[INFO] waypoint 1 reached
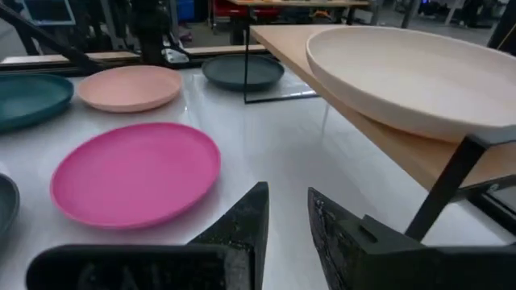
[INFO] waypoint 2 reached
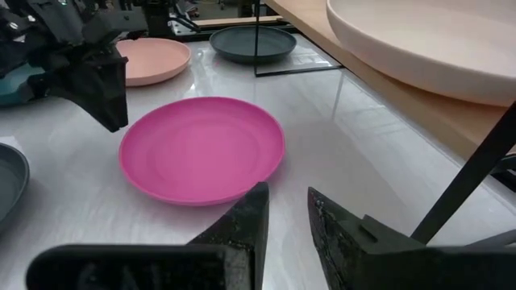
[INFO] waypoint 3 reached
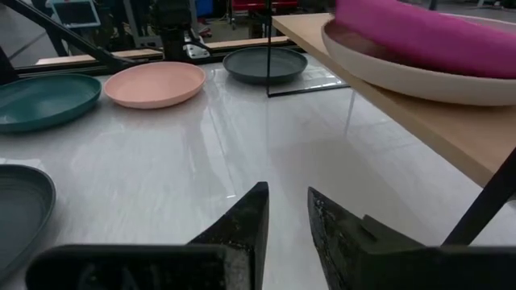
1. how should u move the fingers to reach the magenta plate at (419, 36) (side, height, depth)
right 9.6 centimeters, up 6.4 centimeters, forward 8.9 centimeters
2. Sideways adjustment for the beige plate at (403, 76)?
right 8.0 centimeters
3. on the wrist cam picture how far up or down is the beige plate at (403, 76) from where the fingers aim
up 3.9 centimeters
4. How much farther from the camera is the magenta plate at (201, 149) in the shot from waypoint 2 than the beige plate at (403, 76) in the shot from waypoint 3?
17.8 centimeters
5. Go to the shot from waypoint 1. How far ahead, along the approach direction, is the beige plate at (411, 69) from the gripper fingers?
roughly 19.7 centimeters
